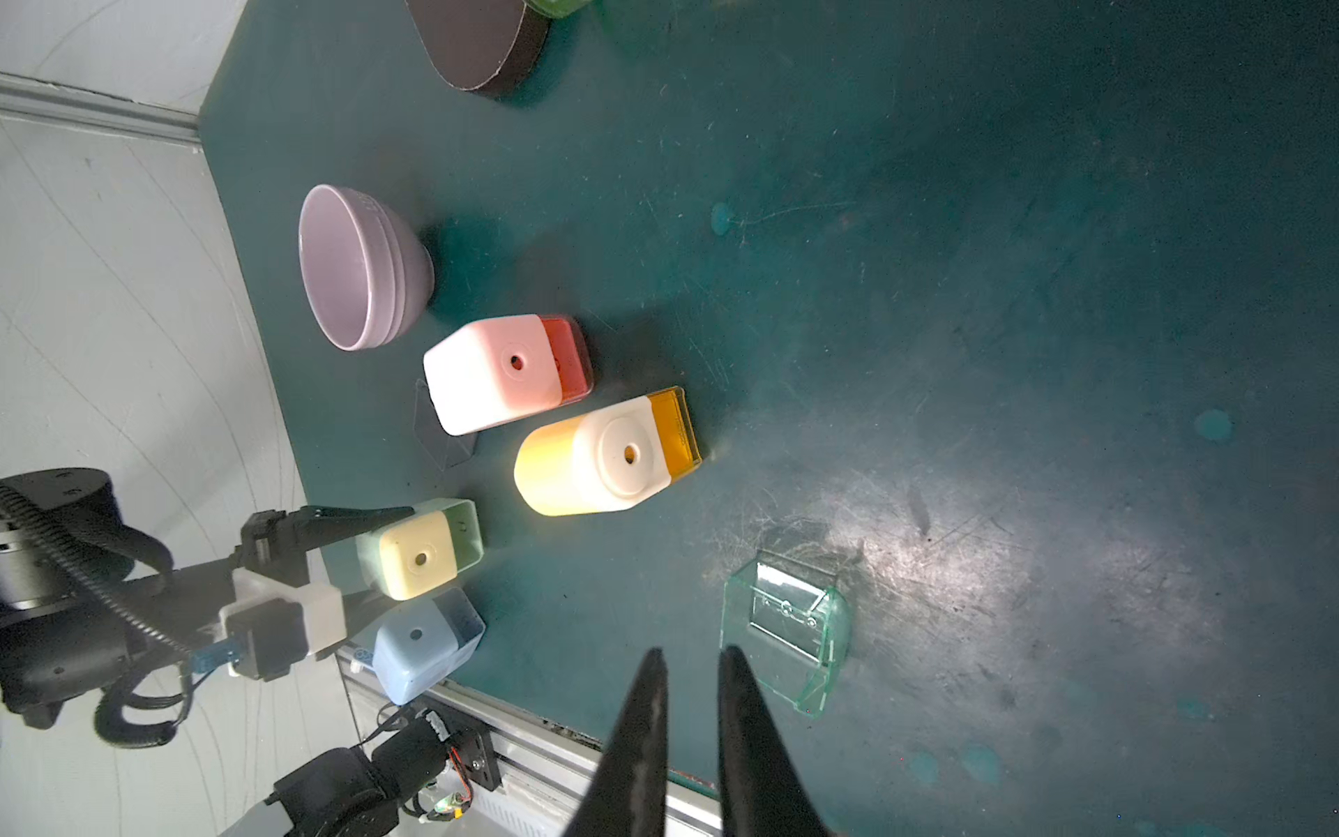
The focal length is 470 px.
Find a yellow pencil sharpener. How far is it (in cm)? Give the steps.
Location: (439, 533)
Endpoints: (406, 518), (442, 584)
Apparent span = √((442 - 406)² + (584 - 518)²) = 75 px
Actual span ≈ 5.8 cm
Depth = focal length · actual span / apparent span = 470 · 5.8 / 75 = 36.3 cm
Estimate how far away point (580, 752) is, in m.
0.406
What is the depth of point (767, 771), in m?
0.064
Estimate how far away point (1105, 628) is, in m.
0.187
